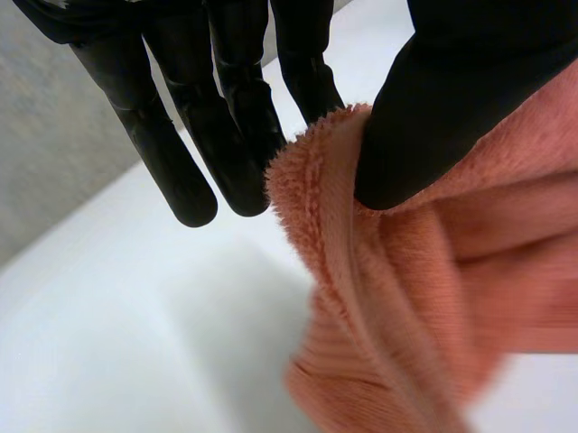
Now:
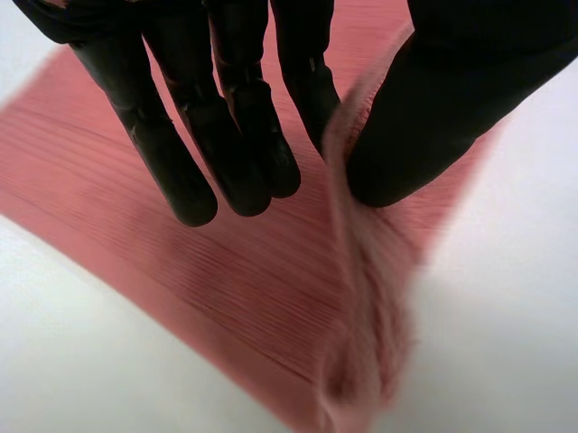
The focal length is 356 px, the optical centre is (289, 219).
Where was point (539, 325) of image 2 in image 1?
out of view
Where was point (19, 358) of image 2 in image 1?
out of view
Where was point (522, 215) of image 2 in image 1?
out of view
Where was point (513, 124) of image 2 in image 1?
out of view
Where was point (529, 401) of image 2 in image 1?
out of view
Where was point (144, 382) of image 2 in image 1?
out of view
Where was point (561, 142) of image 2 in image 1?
out of view
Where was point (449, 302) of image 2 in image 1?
out of view
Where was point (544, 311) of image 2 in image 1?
out of view
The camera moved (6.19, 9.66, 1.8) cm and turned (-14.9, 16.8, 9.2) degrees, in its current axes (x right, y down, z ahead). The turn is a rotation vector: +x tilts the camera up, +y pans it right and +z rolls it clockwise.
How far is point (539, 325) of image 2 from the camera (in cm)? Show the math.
In image 1: out of view, so can't triangulate
Depth by eye ≈ 15.9 cm
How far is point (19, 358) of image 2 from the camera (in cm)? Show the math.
In image 1: out of view, so can't triangulate
Depth by eye ≈ 18.5 cm
